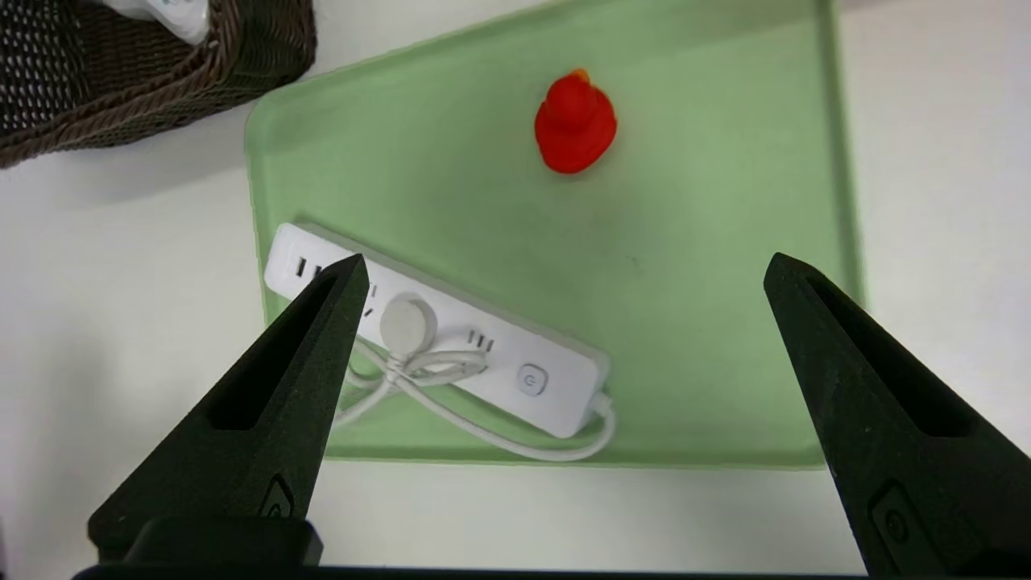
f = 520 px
Q: Should a person facing the camera turn left to look at the dark wicker basket at (76, 75)?
[A] no
[B] yes
A: A
Q: In a selfie-style mirrored version of this photo, is the dark wicker basket at (76, 75) on the right side?
[A] yes
[B] no
A: A
